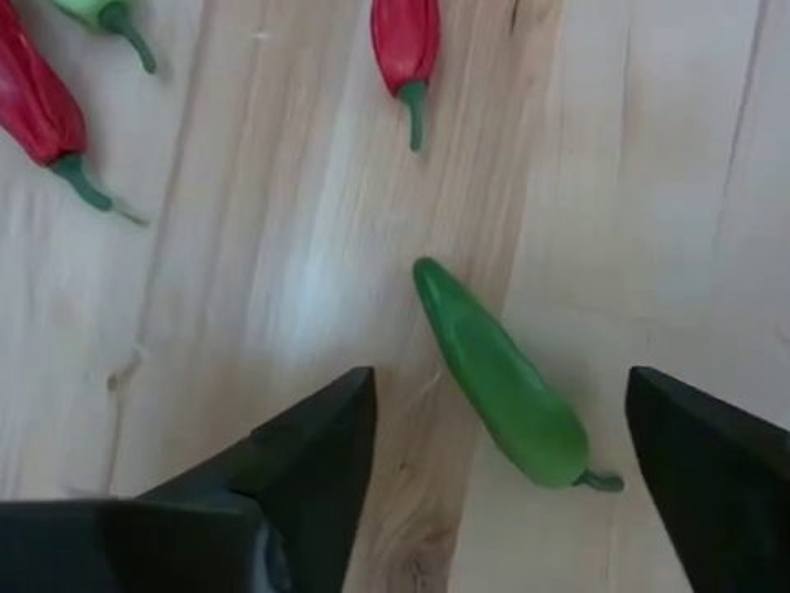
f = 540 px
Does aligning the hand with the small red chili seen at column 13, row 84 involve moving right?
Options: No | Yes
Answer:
No
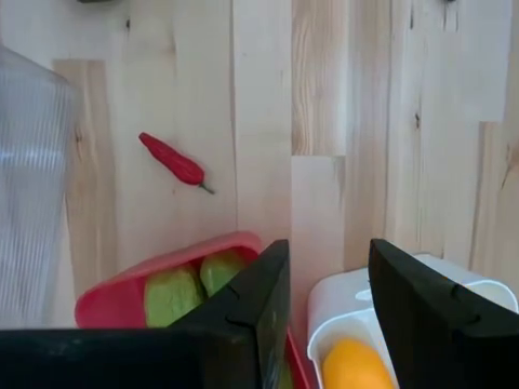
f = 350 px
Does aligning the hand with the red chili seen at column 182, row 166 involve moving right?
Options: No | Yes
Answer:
No
